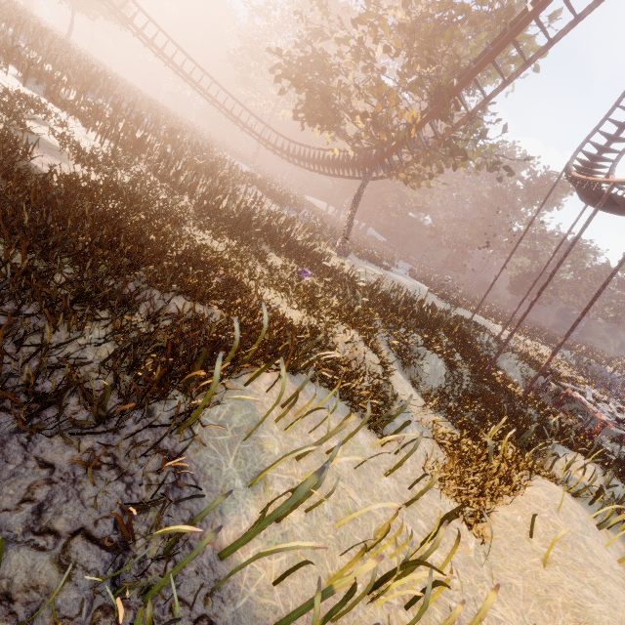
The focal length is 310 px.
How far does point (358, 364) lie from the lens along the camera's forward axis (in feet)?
27.3

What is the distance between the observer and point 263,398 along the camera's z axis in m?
4.80

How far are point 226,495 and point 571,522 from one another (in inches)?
321

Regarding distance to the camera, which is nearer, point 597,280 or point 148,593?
point 148,593

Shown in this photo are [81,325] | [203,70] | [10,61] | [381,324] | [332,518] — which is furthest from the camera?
[203,70]

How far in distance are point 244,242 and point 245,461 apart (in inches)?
403

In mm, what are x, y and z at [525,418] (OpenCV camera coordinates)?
(8343, 4143, 12219)

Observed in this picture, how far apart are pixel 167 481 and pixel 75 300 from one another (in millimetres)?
2589

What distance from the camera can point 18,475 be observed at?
2193mm

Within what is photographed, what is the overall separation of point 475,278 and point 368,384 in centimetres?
7230

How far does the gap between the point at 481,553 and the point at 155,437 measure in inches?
236

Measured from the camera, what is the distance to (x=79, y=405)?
287 centimetres

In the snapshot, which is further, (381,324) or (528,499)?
(381,324)

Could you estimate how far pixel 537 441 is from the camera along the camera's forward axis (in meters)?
10.9

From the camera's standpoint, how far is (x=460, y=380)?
12.6 m

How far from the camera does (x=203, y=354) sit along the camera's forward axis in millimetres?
3518

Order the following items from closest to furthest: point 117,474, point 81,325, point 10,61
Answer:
point 117,474 < point 81,325 < point 10,61

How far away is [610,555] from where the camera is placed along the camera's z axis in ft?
20.4

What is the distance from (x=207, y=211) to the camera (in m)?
12.8

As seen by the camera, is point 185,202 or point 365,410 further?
point 185,202

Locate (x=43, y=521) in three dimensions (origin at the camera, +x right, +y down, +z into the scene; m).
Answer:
(-1.77, 1.38, 2.05)

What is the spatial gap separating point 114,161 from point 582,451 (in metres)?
19.6

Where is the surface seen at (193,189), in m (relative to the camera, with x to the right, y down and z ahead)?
(-4.78, -4.93, 12.58)
